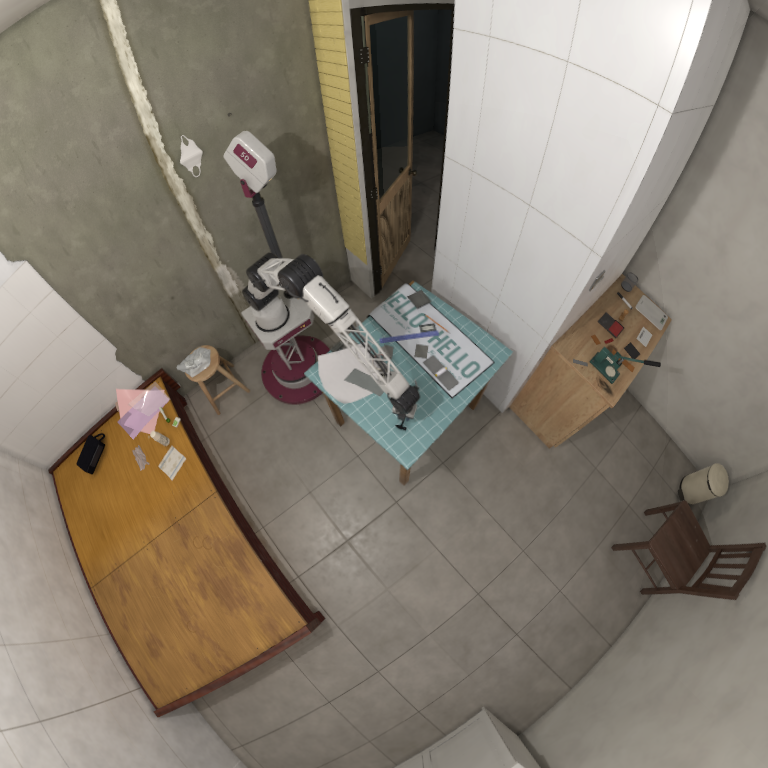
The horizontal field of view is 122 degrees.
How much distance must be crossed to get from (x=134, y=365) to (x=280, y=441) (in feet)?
3.808

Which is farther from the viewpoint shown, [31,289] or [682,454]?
[682,454]

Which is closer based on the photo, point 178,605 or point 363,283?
point 178,605

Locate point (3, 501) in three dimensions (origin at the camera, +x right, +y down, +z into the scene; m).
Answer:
(-2.366, 0.731, 1.253)

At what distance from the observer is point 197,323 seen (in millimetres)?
2210

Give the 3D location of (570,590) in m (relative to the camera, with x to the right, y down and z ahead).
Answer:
(1.223, 1.355, 1.882)

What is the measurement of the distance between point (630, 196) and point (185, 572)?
8.687 feet

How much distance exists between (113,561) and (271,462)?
52.06 inches

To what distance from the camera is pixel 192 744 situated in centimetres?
120.9

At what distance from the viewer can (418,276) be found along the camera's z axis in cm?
301.2

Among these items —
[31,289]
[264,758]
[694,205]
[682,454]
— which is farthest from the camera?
[682,454]

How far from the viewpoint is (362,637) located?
1.837m

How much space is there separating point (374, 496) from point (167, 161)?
7.400ft

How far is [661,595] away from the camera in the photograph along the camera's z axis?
1.672 m

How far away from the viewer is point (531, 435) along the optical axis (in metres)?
2.367

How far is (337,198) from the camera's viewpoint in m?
2.232

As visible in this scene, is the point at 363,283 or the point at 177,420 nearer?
the point at 177,420

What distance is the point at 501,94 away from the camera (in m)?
0.929

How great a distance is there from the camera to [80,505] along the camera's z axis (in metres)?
1.797

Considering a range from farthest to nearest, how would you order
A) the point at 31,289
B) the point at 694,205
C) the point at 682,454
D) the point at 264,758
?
the point at 682,454 > the point at 264,758 > the point at 694,205 > the point at 31,289

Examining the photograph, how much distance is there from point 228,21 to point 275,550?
293.2cm

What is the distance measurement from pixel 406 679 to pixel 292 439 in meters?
1.780

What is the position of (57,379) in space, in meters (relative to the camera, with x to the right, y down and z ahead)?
(-2.019, -0.028, 1.590)
